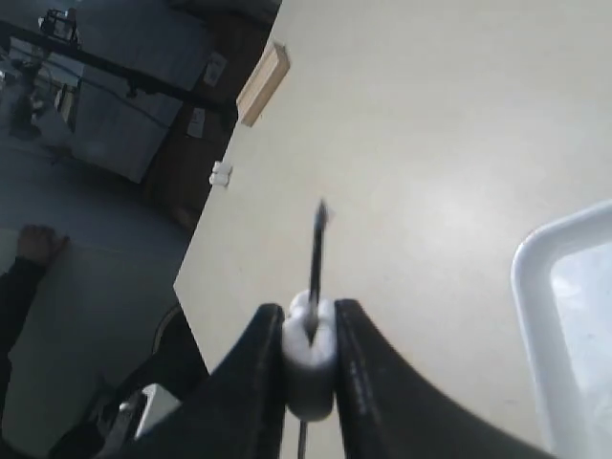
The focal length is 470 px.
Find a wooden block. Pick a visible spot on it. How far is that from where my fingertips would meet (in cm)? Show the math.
Where the fingertips would meet: pixel (310, 341), depth ≈ 12.0 cm
Wooden block: pixel (271, 71), depth ≈ 64.4 cm
Forward = object depth - fingertip depth = 64.4 - 12.0 = 52.4 cm
Right of the fingertips ≈ -4.7 cm
Down from the fingertips ≈ -22.2 cm
Distance = √(forward² + right² + down²) = √(52.4² + (-4.7)² + (-22.2)²) = 57.1 cm
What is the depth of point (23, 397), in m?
1.361
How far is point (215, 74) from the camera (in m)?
1.665
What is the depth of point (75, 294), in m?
1.380
